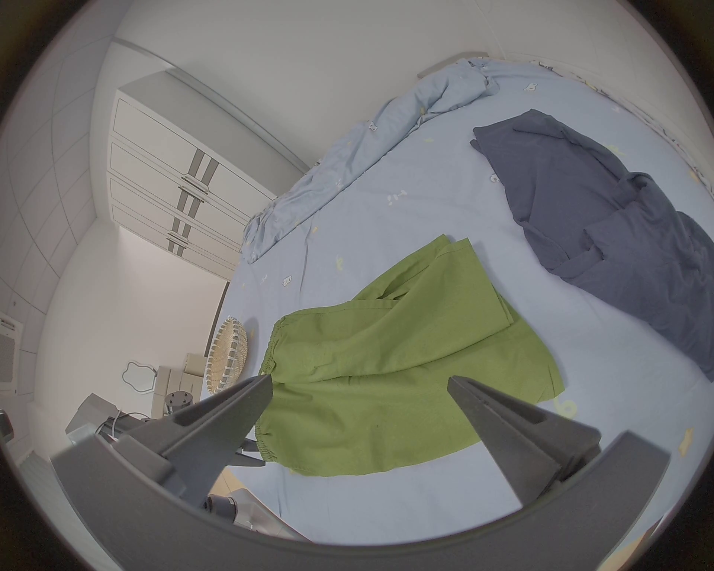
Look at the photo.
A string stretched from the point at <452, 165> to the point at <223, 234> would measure 1.833 m.
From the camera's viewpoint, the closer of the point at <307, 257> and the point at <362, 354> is the point at <362, 354>.
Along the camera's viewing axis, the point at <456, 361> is 0.194 m out.
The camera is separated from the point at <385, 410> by 0.227 m.
